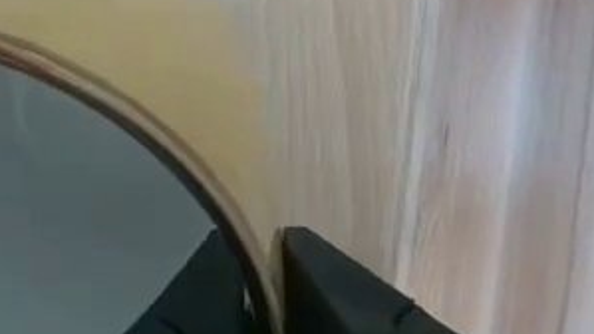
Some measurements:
Tell me how far into the scene pixel (503, 4) sits, measured from the camera.
A. 232 millimeters B. 527 millimeters C. 350 millimeters

C

please estimate depth for pixel (451, 193)
A. 353 millimeters B. 195 millimeters

A

please estimate depth for pixel (567, 124)
A. 98 millimeters B. 666 millimeters C. 351 millimeters D. 185 millimeters

C

Which is closer to the camera if you compare pixel (414, 177) and pixel (336, 76)?
A. pixel (414, 177) B. pixel (336, 76)

B

How far into the scene is pixel (271, 177), counting from the camera?
A. 208 millimeters B. 124 millimeters C. 74 millimeters D. 44 millimeters

A

Depth estimate for pixel (549, 275), please.
A. 133 millimeters B. 217 millimeters C. 578 millimeters D. 354 millimeters

D

Please determine how far apart pixel (336, 76) and pixel (549, 275) are.
A. 100 millimeters B. 49 millimeters C. 204 millimeters D. 24 millimeters

C

what's the real distance pixel (414, 177) to pixel (271, 177)
A. 160 millimeters B. 310 millimeters

A

